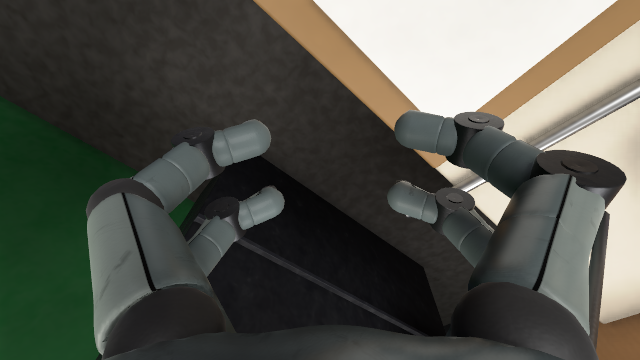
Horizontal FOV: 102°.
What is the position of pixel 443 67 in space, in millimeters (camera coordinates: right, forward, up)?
(102, 216, 93)

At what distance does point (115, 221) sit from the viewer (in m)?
0.062

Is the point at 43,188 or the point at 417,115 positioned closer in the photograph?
the point at 417,115

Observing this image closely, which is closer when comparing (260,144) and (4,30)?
(260,144)

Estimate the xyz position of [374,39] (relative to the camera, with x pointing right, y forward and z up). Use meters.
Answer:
(0.043, 0.206, 0.110)

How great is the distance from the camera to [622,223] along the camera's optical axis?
0.323 m

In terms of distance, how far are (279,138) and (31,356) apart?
0.945m

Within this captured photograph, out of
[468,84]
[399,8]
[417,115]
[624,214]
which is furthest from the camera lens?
[624,214]

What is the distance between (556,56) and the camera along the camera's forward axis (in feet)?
0.695

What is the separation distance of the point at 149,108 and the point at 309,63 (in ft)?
2.136

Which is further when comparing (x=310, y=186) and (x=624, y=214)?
(x=310, y=186)

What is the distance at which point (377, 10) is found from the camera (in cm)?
19.4

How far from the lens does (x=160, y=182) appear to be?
8.2 centimetres

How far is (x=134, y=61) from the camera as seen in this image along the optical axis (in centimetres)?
92.1

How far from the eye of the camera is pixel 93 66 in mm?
935

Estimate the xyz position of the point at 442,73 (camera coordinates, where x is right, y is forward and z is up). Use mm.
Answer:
(102, 219, 89)

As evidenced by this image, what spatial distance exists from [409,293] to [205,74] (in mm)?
1282

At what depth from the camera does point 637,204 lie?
305 mm

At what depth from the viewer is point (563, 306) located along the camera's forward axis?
0.134 feet

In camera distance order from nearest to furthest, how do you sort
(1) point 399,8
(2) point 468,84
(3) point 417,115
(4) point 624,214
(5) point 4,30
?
(3) point 417,115 → (1) point 399,8 → (2) point 468,84 → (4) point 624,214 → (5) point 4,30

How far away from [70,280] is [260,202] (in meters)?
1.063

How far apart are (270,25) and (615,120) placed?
863 mm

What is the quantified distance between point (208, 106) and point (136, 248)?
1075mm
